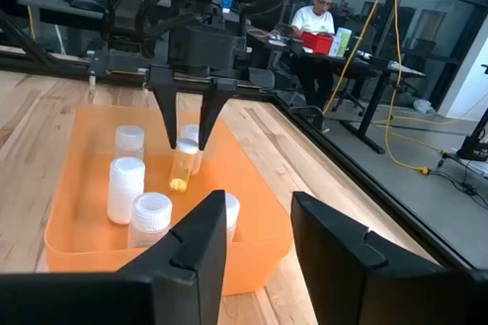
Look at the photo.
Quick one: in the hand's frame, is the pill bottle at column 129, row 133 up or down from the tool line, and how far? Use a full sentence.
For the arm to point straight at the pill bottle at column 129, row 133, its up/down shift in the tool frame is 57 mm down.
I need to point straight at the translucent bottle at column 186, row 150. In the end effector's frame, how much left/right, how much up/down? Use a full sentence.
The sideways and vertical offset from the gripper's axis to the translucent bottle at column 186, row 150 is 64 mm to the left and 75 mm down.
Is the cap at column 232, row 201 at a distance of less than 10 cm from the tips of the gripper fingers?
no
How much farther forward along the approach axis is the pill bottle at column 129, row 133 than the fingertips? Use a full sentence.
In the pointing direction, the distance still to close between the jaws and the pill bottle at column 129, row 133 is 249 mm.
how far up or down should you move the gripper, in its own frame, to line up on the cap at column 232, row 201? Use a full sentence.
The up/down move of the end effector in its own frame that lines it up with the cap at column 232, row 201 is 89 mm down.
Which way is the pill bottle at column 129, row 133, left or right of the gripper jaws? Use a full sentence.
The lateral correction needed for the pill bottle at column 129, row 133 is to the left.
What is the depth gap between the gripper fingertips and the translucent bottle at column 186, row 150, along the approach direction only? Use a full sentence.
The translucent bottle at column 186, row 150 lies ahead of the gripper tips, along the gripper axis, by 245 mm.
